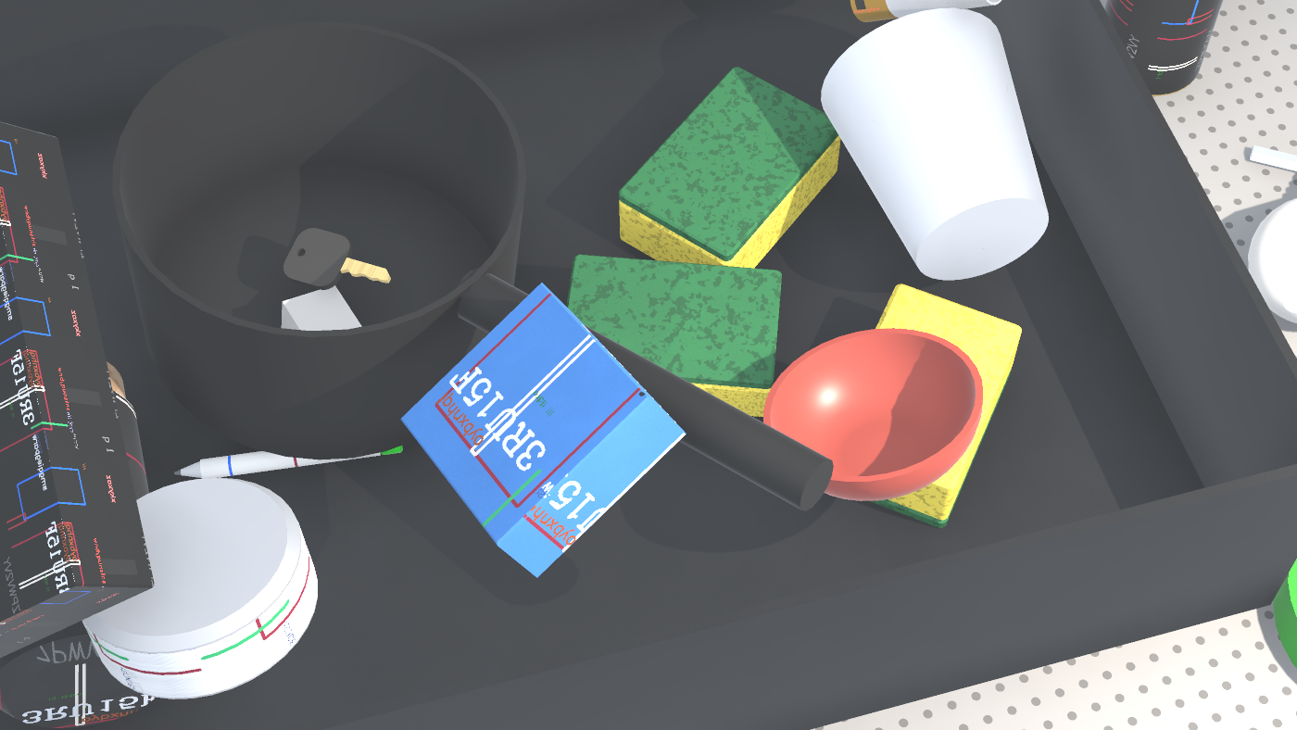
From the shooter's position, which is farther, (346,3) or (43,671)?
(346,3)

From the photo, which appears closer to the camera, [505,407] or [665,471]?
[505,407]

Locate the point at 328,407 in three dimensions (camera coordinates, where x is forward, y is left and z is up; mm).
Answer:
(838, 132, -17)

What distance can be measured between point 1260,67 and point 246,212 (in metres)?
0.504

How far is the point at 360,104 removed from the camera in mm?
927

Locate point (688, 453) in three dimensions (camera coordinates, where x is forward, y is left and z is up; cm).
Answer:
(88.8, -1.8, -3.9)

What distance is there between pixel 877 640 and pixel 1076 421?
0.185m

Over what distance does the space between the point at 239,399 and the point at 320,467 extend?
59mm

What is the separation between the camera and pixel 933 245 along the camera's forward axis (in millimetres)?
869

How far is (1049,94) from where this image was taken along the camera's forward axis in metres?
0.947

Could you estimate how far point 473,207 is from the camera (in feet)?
3.078

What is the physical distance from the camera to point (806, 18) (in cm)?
102.8

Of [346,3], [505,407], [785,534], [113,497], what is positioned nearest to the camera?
[113,497]

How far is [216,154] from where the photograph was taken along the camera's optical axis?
92.2 cm

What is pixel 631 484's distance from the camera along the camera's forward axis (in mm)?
748

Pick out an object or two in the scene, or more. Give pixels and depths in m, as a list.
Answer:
- pot [402,208]: 0.950 m
- can [210,591]: 0.728 m

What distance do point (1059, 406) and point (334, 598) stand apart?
0.328m

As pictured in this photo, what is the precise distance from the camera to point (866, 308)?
3.051ft
